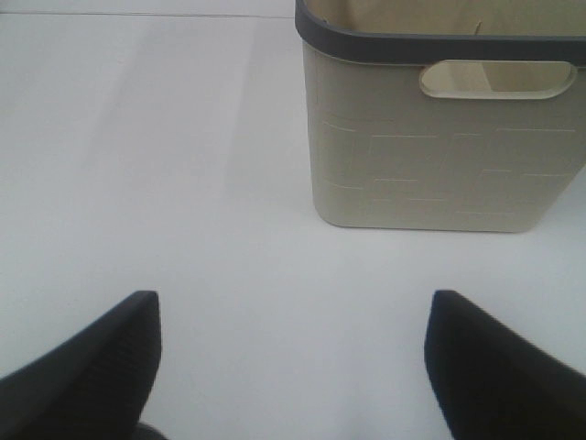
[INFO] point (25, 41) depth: 64.8 cm.
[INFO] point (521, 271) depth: 40.9 cm.
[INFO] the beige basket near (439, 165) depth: 35.3 cm.
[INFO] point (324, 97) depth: 31.6 cm.
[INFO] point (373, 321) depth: 37.9 cm.
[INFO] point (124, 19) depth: 68.7 cm.
